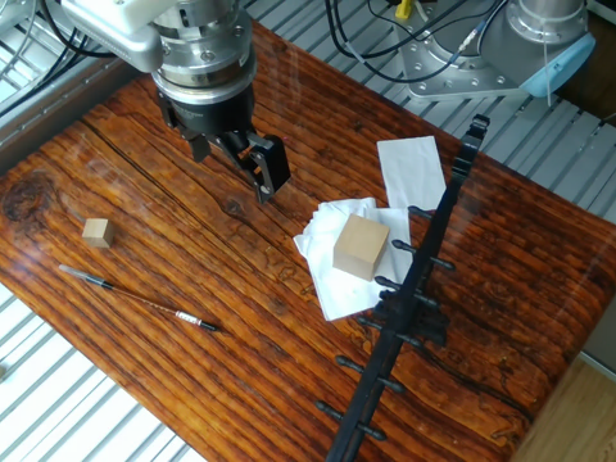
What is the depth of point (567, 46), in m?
0.838
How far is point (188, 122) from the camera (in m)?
0.525
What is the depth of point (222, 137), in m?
0.559
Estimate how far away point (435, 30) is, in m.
0.996
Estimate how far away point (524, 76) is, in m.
0.889
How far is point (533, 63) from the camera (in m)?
0.865
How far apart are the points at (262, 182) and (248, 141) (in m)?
0.051
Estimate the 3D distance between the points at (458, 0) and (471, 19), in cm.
3.5
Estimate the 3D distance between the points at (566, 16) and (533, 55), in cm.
7.6
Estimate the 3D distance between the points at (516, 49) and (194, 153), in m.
0.503
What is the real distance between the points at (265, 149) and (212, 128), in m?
0.050
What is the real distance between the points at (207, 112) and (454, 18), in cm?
56.8
